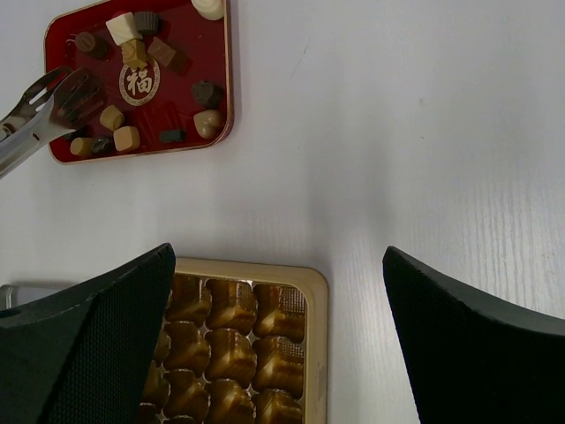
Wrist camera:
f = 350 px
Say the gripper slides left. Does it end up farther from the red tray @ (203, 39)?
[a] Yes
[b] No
[b] No
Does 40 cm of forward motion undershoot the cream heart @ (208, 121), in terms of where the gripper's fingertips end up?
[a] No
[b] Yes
[a] No
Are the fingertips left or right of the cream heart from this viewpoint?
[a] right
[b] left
[a] right
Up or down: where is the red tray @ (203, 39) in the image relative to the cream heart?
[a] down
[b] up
[b] up
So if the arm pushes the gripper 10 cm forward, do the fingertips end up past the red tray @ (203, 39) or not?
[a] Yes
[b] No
[b] No
